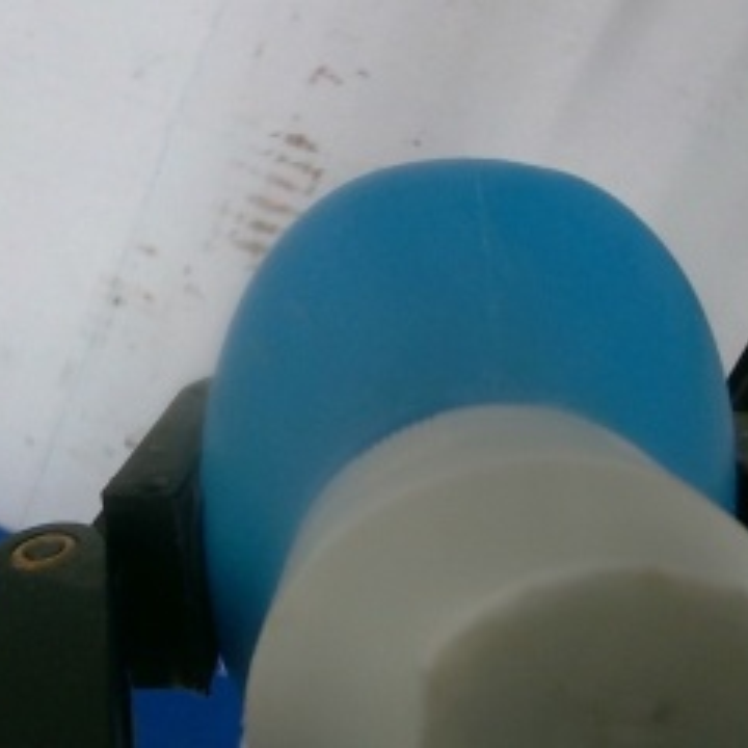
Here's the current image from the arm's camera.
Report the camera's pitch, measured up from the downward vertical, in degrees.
10

